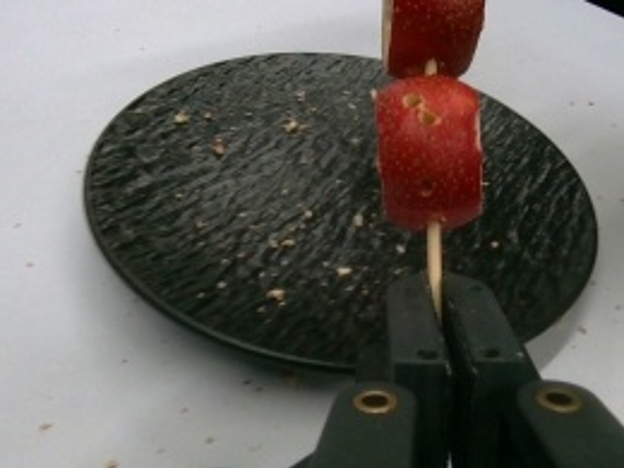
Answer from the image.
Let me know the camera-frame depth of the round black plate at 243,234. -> 20.0 cm.
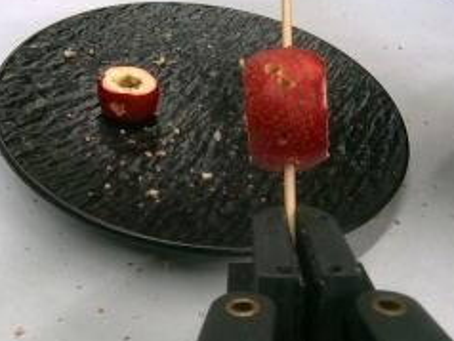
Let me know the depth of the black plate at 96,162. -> 17.9 cm.
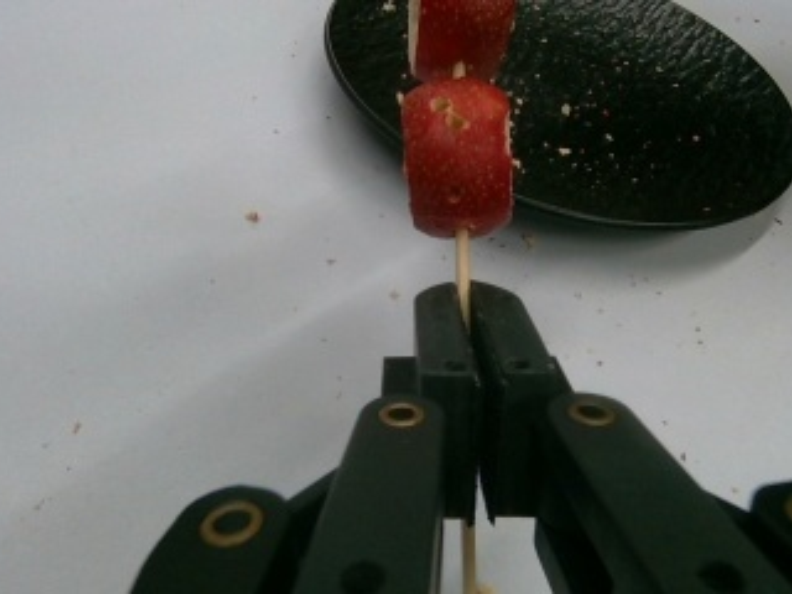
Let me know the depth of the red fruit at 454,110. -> 9.0 cm.
